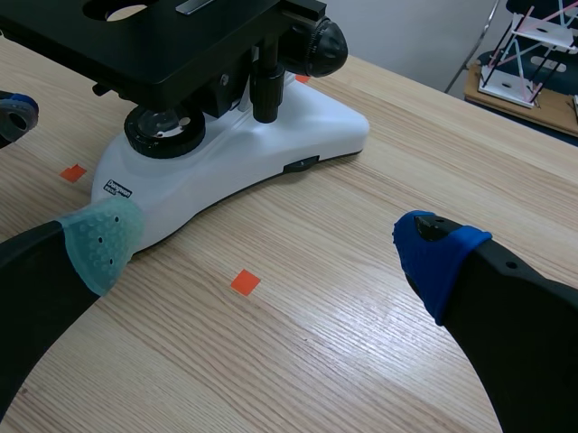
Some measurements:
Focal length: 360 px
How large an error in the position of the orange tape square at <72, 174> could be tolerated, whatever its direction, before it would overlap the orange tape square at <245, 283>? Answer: 7.7 in
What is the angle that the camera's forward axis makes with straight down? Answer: 35°
